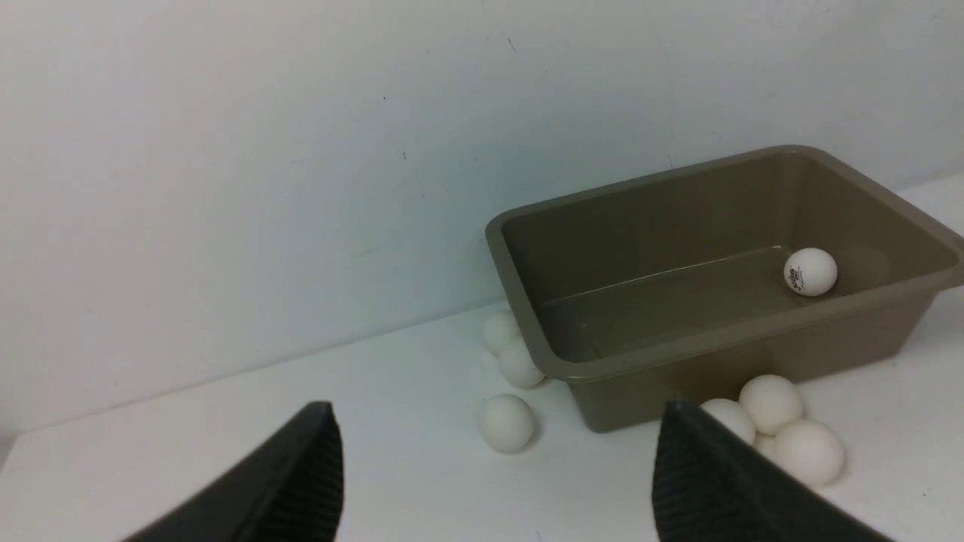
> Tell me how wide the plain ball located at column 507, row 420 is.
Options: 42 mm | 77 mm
42 mm
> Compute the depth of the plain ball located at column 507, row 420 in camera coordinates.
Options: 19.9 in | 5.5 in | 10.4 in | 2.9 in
19.9 in
